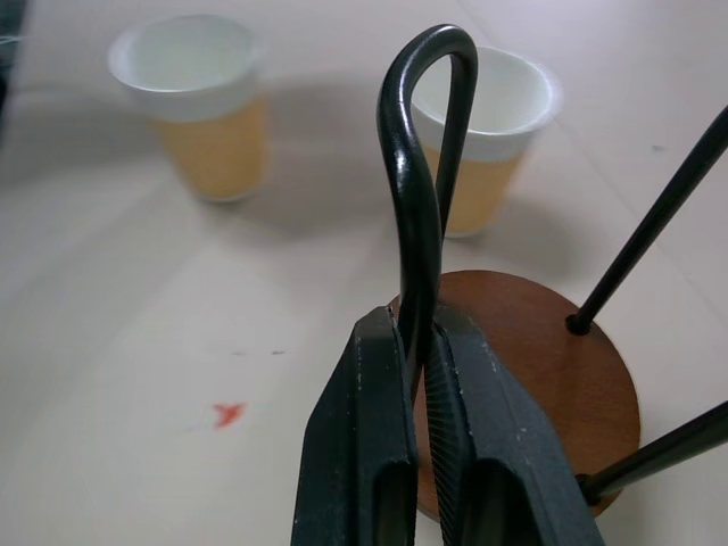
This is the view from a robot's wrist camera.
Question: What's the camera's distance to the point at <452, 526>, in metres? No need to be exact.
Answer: 0.07 m

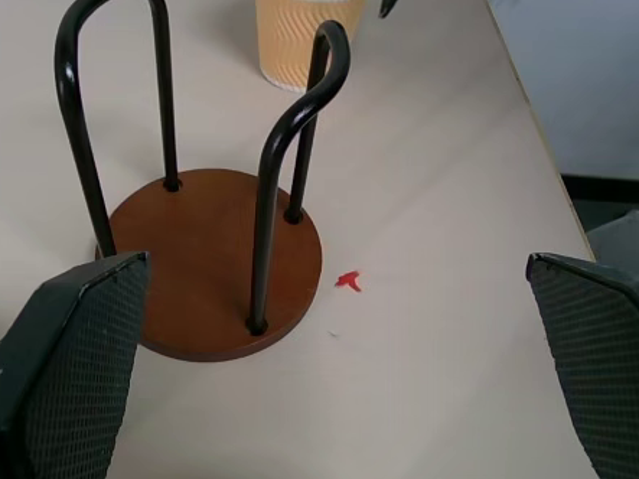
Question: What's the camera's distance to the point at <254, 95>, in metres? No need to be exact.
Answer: 0.34 m

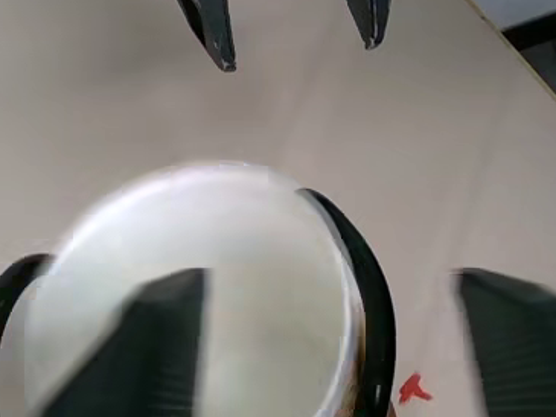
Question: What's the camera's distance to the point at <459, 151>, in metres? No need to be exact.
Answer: 0.28 m

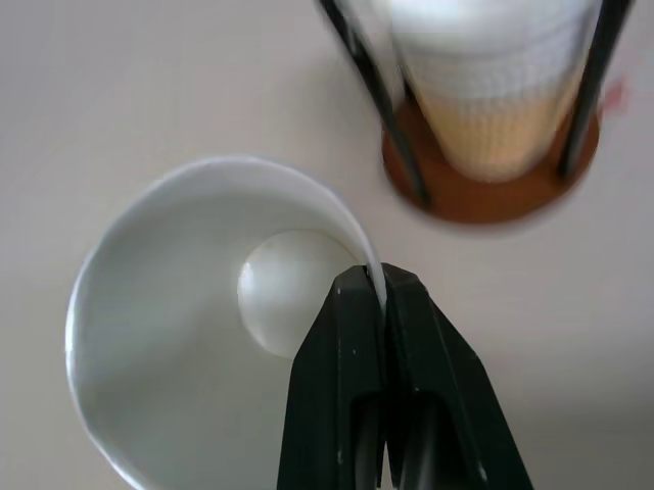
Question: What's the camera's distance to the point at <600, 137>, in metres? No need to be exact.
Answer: 0.19 m

